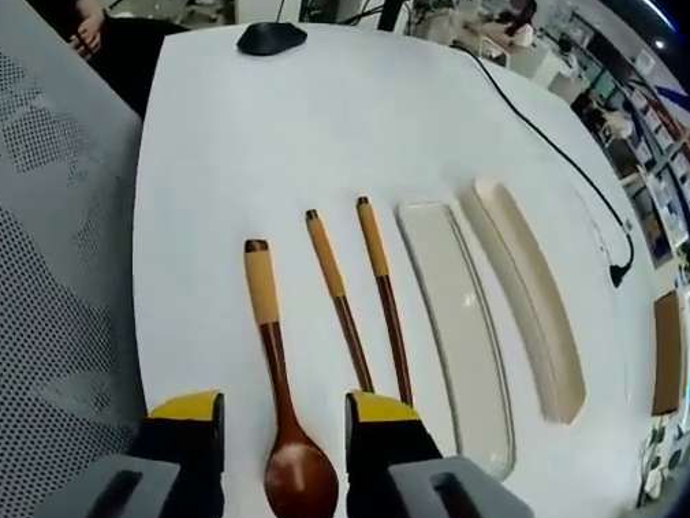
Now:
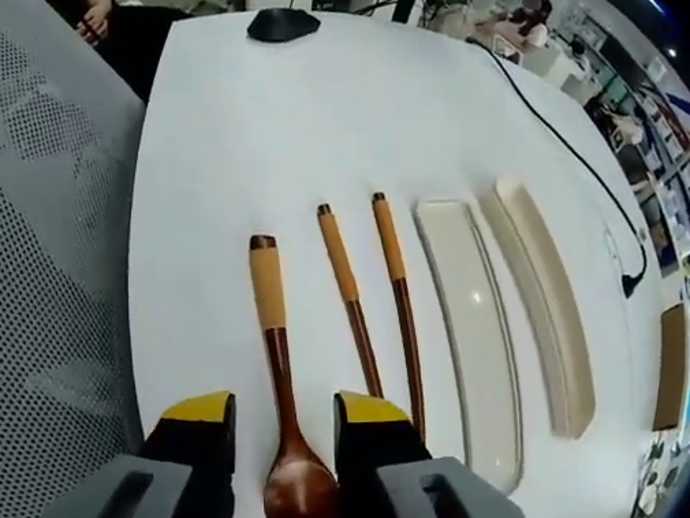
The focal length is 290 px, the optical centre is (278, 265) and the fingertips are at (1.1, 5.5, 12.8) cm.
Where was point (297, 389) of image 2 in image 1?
[291, 379]
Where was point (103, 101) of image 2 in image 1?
[97, 115]
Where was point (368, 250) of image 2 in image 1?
[353, 250]
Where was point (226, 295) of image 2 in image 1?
[223, 295]
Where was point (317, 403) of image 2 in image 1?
[310, 391]
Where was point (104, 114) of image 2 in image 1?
[99, 127]
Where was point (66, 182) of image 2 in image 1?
[62, 193]
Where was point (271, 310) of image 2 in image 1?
[265, 307]
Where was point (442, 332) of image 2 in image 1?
[425, 323]
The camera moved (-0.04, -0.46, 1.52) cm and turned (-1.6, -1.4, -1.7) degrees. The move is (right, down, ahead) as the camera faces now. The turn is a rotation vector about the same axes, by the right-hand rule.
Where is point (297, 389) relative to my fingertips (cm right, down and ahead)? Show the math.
Match in image 1: (291, 379)
Lens distortion: too large to triangulate
Estimated depth ≈ 14.2 cm
Right of the camera ≈ 1.0 cm
Down from the camera ≈ 6.5 cm
Offset = (right, down, depth) - fingertips = (1.0, 6.5, 14.2) - (1.1, 5.5, 12.8) = (-0.1, 1.0, 1.4) cm
Between the fingers? maybe
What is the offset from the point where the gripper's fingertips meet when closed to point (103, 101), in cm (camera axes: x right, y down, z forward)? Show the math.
Match in image 1: (97, 115)
Lens distortion: too large to triangulate
Estimated depth ≈ 17.9 cm
Right of the camera ≈ -14.5 cm
Down from the camera ≈ -13.6 cm
Offset = (right, down, depth) - fingertips = (-14.5, -13.6, 17.9) - (1.1, 5.5, 12.8) = (-15.6, -19.1, 5.1) cm
Between the fingers? no
